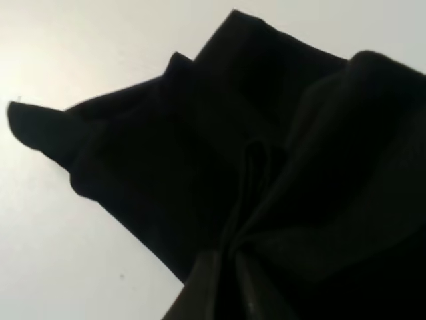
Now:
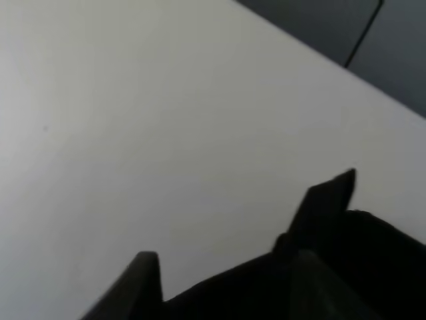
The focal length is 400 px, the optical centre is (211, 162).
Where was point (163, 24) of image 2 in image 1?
out of view
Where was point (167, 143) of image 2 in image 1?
out of view
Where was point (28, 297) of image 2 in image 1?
out of view
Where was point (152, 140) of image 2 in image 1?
out of view
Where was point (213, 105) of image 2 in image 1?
out of view
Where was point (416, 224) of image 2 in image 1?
out of view
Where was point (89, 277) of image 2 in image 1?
out of view
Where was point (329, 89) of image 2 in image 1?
out of view
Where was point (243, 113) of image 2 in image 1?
out of view
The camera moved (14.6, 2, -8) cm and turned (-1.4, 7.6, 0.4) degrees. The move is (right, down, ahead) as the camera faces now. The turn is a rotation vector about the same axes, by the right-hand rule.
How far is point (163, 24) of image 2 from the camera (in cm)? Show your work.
Same point in image 1: out of view, so can't triangulate
Estimated depth ≈ 33.2 cm
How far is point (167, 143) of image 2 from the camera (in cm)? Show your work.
Same point in image 1: out of view, so can't triangulate
Estimated depth ≈ 31.1 cm
